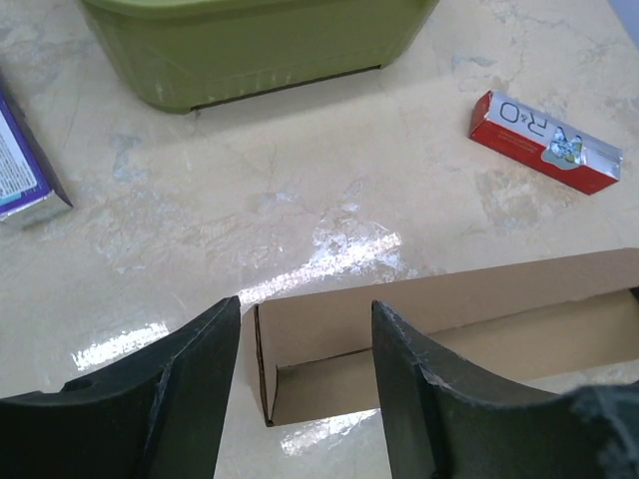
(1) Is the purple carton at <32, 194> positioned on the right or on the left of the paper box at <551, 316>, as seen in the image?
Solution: left
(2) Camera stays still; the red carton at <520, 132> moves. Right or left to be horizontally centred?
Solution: left
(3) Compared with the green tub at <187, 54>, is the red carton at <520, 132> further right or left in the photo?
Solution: right
